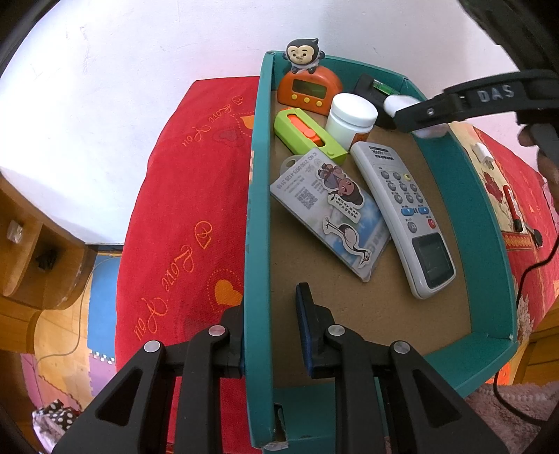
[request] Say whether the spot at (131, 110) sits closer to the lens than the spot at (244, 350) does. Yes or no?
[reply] no
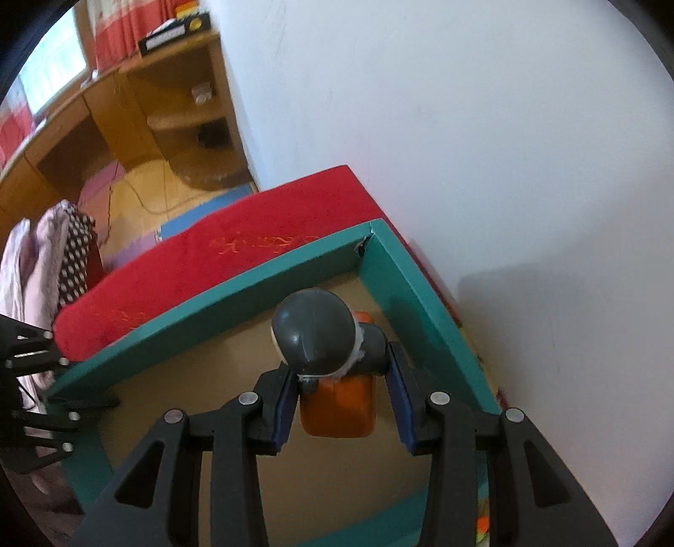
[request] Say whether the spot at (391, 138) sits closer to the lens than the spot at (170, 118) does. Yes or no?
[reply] yes
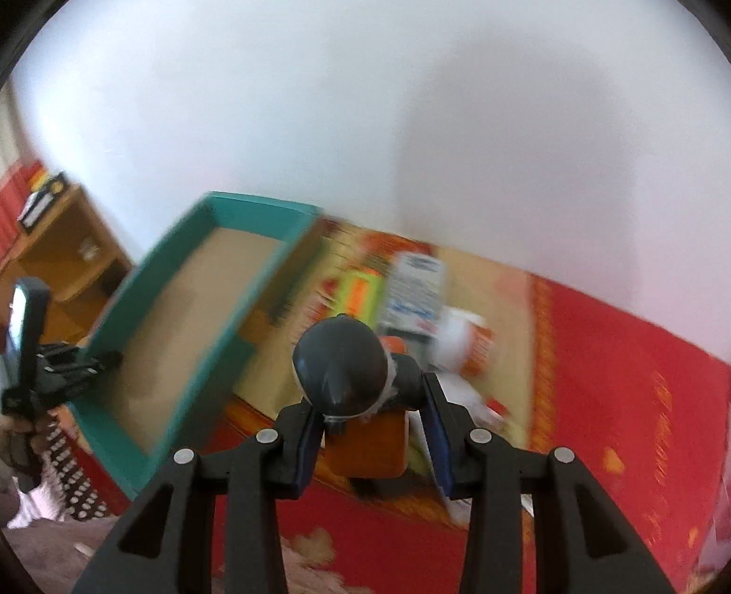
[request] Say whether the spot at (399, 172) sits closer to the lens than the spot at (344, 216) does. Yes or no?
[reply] yes
